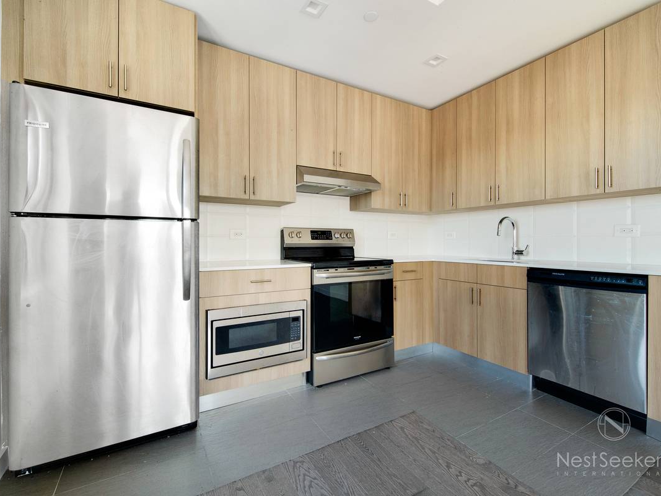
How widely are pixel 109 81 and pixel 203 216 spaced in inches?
42.6

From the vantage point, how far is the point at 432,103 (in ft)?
10.7

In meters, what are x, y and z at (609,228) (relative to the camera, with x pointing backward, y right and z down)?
(-2.40, 2.08, -0.14)

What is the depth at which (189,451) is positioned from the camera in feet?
5.30

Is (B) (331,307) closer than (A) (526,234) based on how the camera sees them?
Yes

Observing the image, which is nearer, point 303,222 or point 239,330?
point 239,330

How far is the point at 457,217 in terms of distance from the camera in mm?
3519

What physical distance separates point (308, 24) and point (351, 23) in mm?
278

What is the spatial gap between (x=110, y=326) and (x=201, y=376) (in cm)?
69

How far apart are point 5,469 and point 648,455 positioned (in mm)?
3132

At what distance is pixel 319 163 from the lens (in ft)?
8.79

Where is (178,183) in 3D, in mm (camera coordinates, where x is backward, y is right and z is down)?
(-1661, -815, -345)

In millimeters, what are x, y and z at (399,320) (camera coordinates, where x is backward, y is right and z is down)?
(-2884, 624, 659)

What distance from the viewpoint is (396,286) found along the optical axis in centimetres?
287

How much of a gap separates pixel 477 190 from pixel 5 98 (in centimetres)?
326

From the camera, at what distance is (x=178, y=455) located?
1585mm

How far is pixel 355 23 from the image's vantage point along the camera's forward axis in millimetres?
2042

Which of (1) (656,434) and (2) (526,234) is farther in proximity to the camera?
(2) (526,234)

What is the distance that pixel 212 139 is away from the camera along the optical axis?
2.22 m

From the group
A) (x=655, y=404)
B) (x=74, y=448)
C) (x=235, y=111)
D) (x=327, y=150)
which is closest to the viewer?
(x=74, y=448)

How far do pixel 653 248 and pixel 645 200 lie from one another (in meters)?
0.34

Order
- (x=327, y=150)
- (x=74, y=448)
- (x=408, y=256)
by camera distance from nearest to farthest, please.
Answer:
(x=74, y=448)
(x=327, y=150)
(x=408, y=256)

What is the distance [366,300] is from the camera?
2.61 meters
